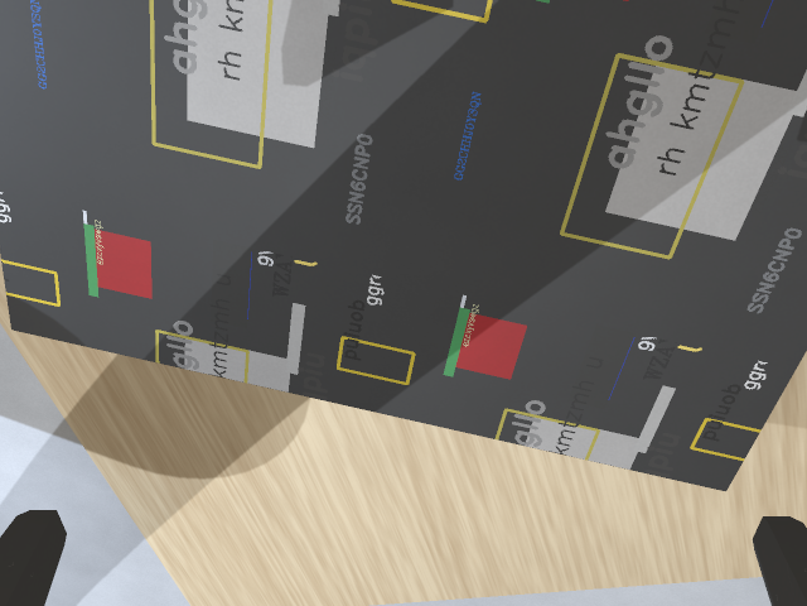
Operator: How far must the jaws travel forward to reach the level of the book at (459, 198)?
Robot: Around 9.4cm to go.
Operator: Robot hand: nearer to pixel (63, 78) or to pixel (314, 381)?
Robot: Pixel (314, 381) is closer.
Operator: L/R offset to the book at (459, 198) from the tips?
Robot: Something like 1.1cm to the right.
Operator: Along the approach vector, what's the offset from the TCP to pixel (777, 277)?
Robot: Roughly 8.2cm.
Operator: Is pixel (777, 277) positioned to the left or right of the gripper in this frame?
Robot: Pixel (777, 277)? right.
